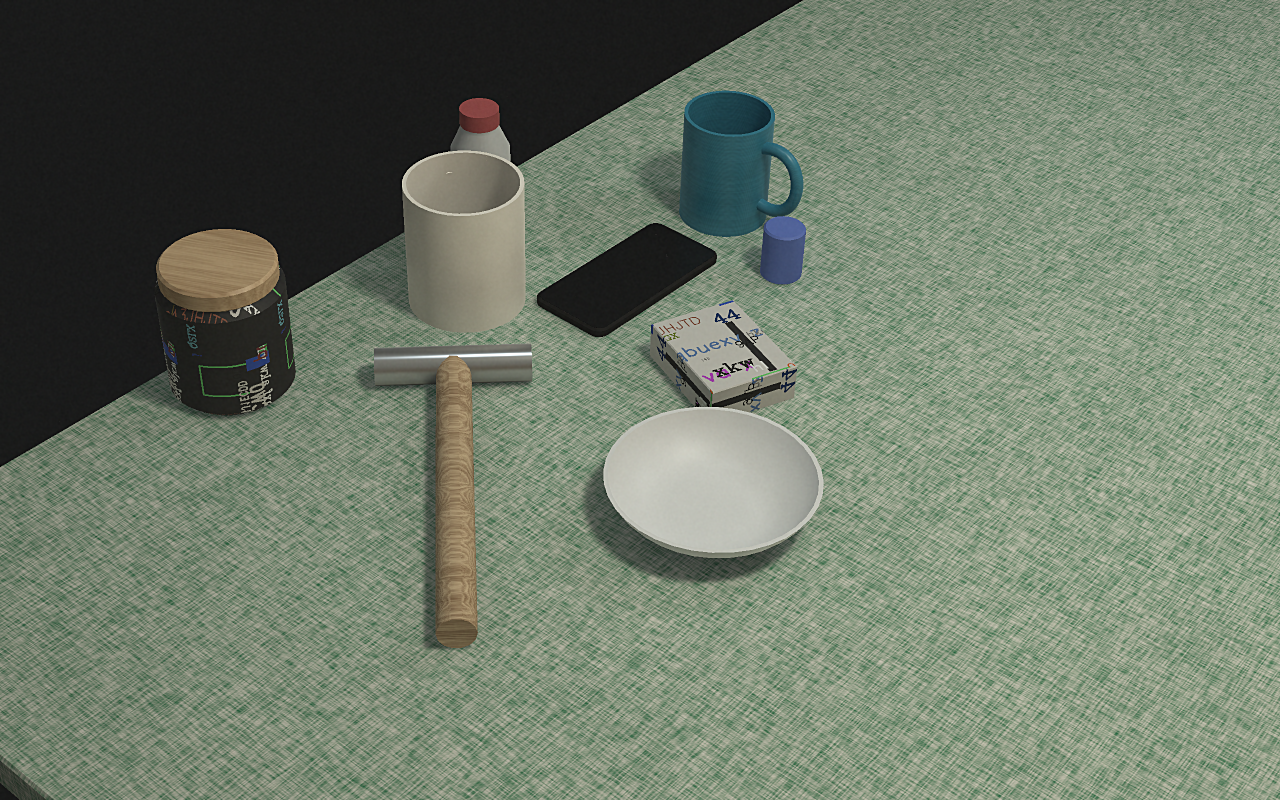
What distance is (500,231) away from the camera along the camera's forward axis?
51.01 inches

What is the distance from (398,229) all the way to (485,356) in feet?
4.76

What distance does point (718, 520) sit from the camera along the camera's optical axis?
1.18 meters

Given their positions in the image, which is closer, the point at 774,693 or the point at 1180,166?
the point at 774,693

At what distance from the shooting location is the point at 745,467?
122.1 centimetres

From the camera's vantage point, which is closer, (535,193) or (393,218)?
(535,193)

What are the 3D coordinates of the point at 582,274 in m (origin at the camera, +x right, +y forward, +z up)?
(-0.044, 1.387, 0.095)

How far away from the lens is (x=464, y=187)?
1359 mm

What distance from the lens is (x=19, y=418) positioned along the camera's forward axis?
232.9 cm

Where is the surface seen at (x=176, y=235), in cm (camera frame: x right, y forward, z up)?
(-67.6, 266.0, 24.0)

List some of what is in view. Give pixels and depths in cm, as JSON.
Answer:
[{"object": "mug", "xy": [465, 250], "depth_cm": 129.4}]

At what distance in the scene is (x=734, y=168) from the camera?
4.619 feet

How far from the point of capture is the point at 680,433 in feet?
4.03

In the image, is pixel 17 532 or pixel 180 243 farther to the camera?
pixel 180 243

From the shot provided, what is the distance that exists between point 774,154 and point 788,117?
20.4 centimetres

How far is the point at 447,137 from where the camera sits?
2897mm

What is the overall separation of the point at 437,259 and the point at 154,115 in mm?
1775

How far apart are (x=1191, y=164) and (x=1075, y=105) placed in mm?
126
